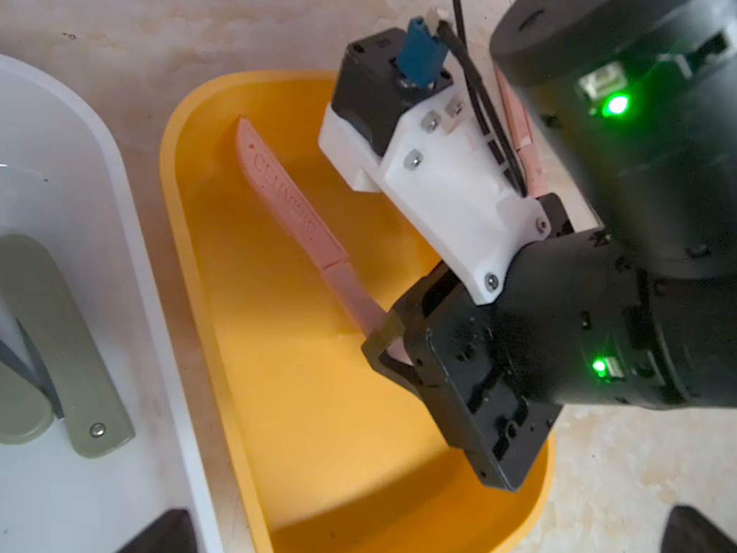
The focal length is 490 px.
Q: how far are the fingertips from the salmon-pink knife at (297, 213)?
approximately 179 millimetres
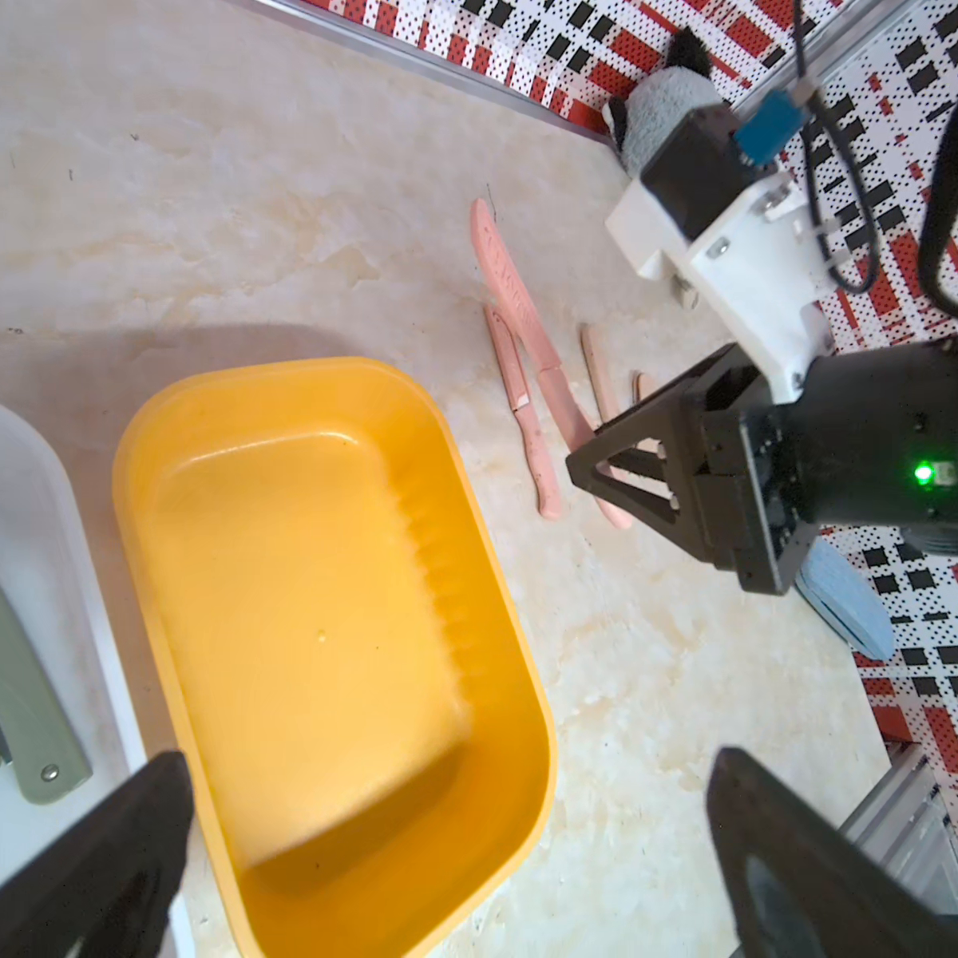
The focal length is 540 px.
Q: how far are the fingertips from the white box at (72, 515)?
approximately 174 millimetres
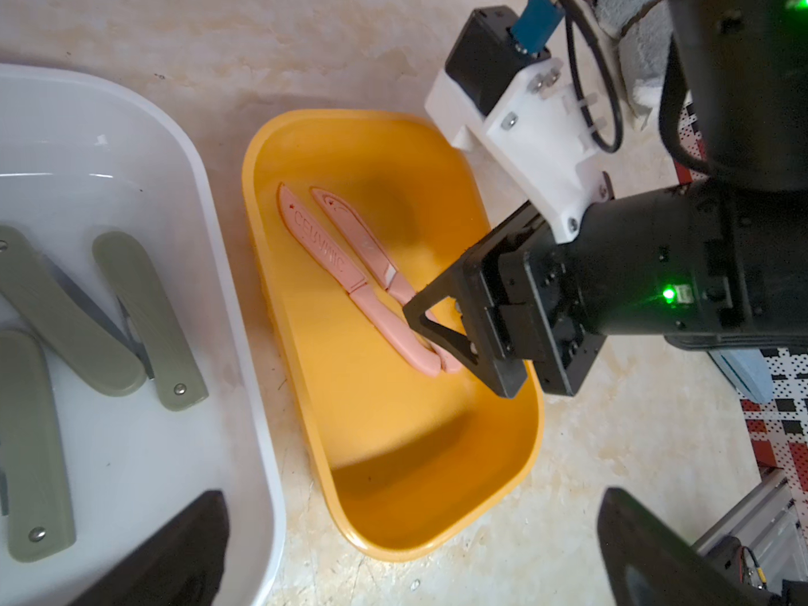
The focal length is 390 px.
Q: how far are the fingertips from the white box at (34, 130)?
approximately 236 millimetres
